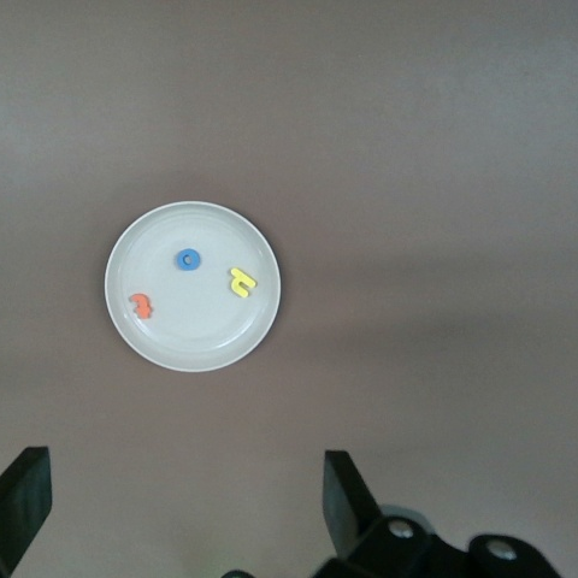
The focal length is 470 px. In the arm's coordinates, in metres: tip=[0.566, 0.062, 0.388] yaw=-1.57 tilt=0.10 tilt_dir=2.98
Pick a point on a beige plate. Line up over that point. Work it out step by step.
Beige plate: at (195, 330)
Where the gripper would land: (214, 272)
Offset right in the image ≈ -0.024 m
Offset up in the image ≈ -0.071 m
Image right, in the arm's axes = (cos(yaw), sin(yaw)) = (cos(-1.57), sin(-1.57)) = (0.001, -1.000)
Image up, in the arm's axes = (-sin(yaw), cos(yaw)) = (1.000, 0.001)
Move = offset right · image right + offset up · image up = -0.024 · (0.001, -1.000) + (-0.071) · (1.000, 0.001) = (-0.071, 0.024) m
Goal = tip + move = (0.566, 0.062) + (-0.071, 0.024) = (0.495, 0.086) m
Distance to move = √((-0.071)² + 0.024²) = 0.075 m
Lined up before the move (within 0.02 m)? 0.075 ≥ 0.02, so no
